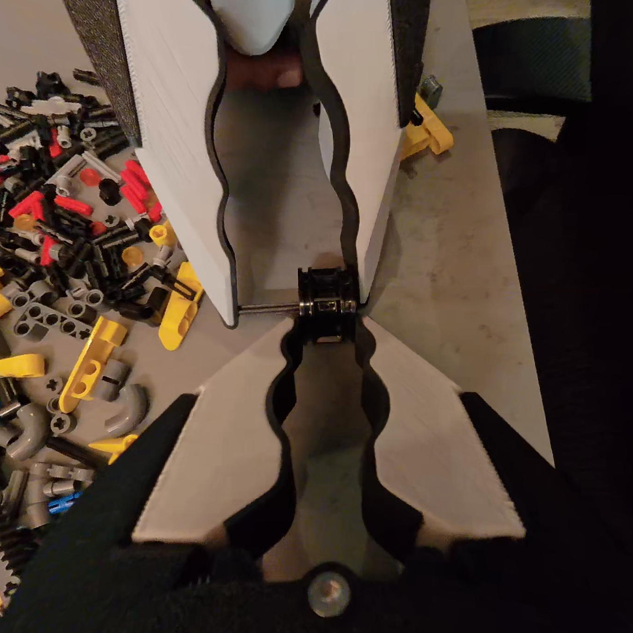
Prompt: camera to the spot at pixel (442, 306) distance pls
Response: 16.4 cm

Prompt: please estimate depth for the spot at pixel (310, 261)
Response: 17.3 cm

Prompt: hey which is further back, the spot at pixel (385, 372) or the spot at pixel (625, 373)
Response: the spot at pixel (625, 373)

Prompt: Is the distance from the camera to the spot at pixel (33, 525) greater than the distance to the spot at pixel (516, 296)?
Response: no

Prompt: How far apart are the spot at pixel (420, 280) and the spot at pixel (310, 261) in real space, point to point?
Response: 5.0 cm

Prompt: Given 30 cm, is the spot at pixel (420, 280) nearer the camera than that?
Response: yes

